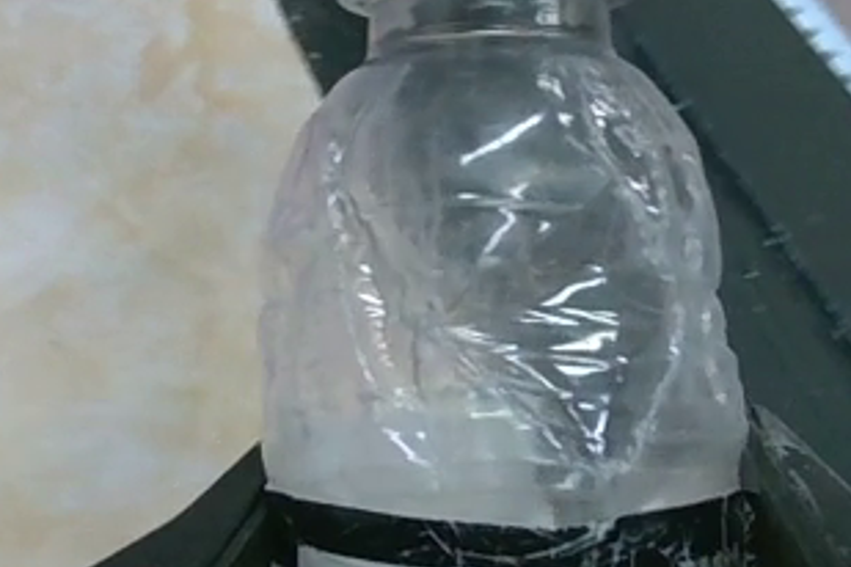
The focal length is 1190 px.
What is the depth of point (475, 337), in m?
0.107
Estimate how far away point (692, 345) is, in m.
0.115
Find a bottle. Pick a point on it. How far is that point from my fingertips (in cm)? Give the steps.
Where the fingertips would meet: at (529, 444), depth ≈ 14.9 cm
Bottle: at (505, 397), depth ≈ 10.6 cm
Ahead = object depth − fingertip depth = 10.6 − 14.9 = -4.3 cm
Right of the fingertips ≈ -0.2 cm
Down from the fingertips ≈ -1.0 cm
Total distance = √(ahead² + right² + down²) = √((-4.3)² + (-0.2)² + (-1.0)²) = 4.4 cm
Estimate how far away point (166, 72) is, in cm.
36.9
